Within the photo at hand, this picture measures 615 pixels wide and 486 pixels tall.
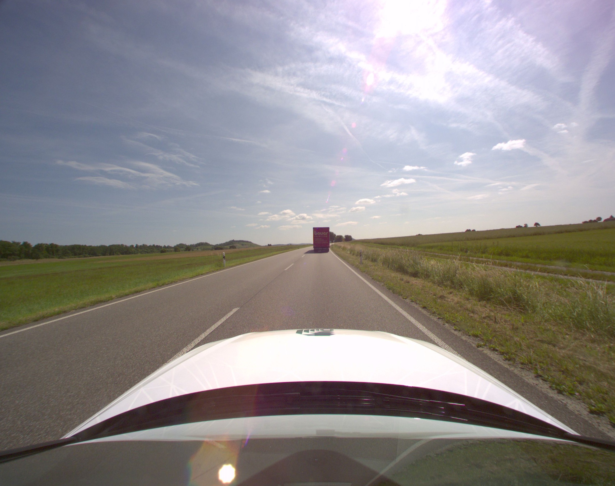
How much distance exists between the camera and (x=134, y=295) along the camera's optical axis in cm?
751

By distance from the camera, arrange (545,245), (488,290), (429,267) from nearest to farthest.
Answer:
(488,290)
(429,267)
(545,245)

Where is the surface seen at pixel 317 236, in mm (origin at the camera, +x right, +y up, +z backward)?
(930, 734, -35139)

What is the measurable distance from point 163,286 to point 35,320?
401 cm

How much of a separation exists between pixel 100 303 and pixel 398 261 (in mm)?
11667

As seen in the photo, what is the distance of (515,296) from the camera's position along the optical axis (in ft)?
16.8

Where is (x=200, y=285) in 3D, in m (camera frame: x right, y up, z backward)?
(-4.18, -1.64, -8.63)

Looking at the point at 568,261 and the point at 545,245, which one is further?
the point at 545,245

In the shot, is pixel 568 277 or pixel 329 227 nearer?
pixel 568 277

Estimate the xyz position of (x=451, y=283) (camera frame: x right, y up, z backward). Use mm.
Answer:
(4468, -1337, -7371)

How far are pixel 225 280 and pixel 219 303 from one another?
409cm

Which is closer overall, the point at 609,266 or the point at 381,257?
the point at 609,266

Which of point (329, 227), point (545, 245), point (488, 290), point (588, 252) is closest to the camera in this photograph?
point (488, 290)

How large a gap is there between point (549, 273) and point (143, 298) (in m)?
13.9

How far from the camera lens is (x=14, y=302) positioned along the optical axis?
10.6m

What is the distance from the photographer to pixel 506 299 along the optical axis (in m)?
5.22

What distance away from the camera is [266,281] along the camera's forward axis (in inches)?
371

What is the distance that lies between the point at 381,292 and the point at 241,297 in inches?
162

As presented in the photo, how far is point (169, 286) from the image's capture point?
8.89 m

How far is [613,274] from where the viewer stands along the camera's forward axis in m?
7.83

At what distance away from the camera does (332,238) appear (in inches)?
1374

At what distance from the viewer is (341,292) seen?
7.02 meters

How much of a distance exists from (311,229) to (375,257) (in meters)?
18.4
